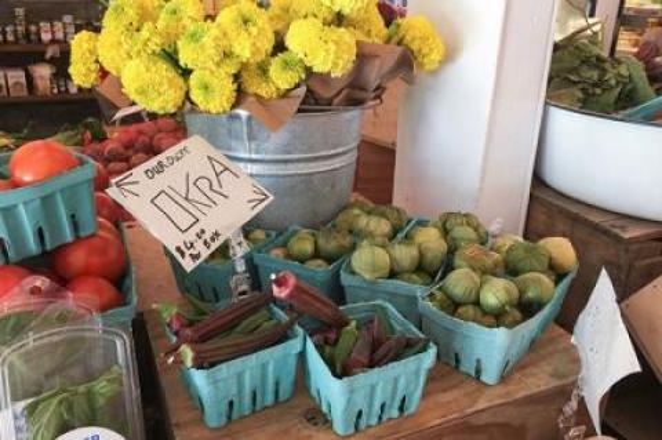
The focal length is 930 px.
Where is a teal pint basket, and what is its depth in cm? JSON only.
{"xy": [488, 341], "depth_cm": 95.6}
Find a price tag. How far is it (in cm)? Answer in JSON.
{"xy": [191, 199], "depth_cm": 97.9}
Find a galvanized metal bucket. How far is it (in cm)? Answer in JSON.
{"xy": [290, 160], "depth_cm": 112.0}
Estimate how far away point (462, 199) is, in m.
1.301
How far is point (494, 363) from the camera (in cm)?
97.4
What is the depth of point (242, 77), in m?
1.063
